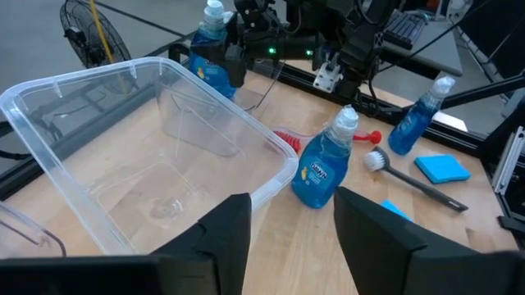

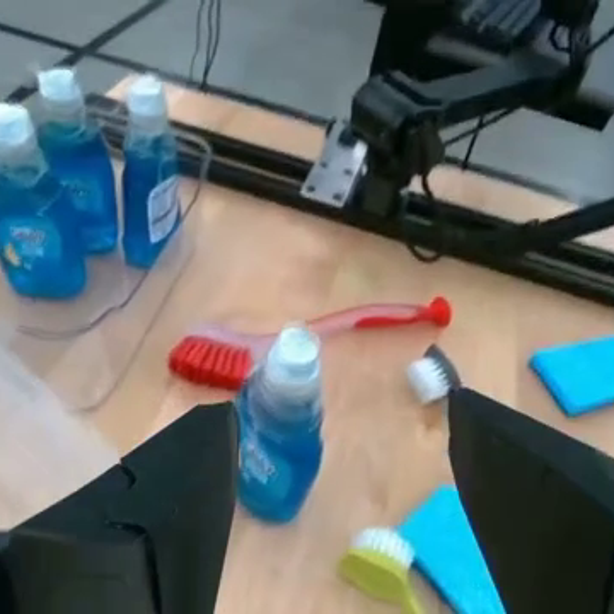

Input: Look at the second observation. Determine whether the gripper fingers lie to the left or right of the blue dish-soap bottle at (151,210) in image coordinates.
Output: right
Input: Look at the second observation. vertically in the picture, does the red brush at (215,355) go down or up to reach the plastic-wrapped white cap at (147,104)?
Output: up
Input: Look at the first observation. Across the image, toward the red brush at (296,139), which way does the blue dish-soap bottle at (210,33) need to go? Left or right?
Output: right
